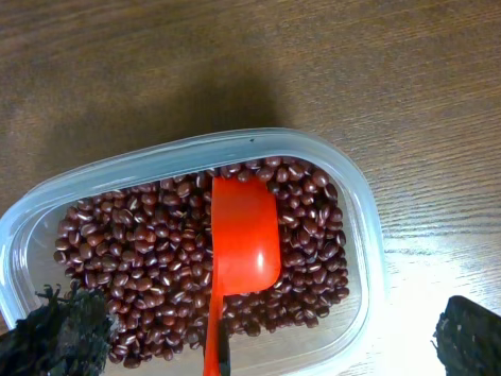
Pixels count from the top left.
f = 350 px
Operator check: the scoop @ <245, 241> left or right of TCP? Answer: left
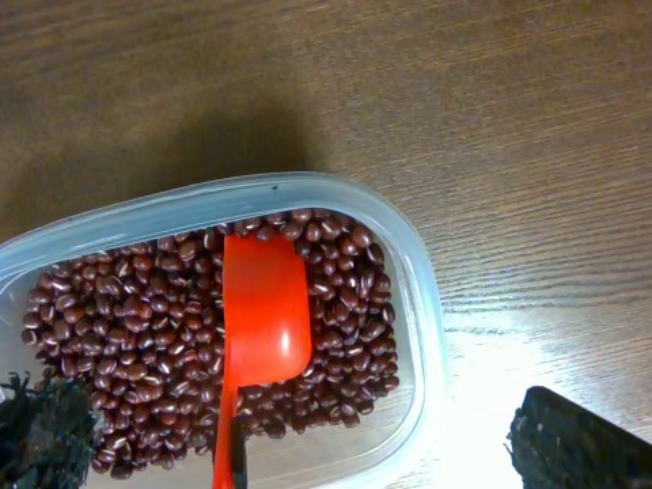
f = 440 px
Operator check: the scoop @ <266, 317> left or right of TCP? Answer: left
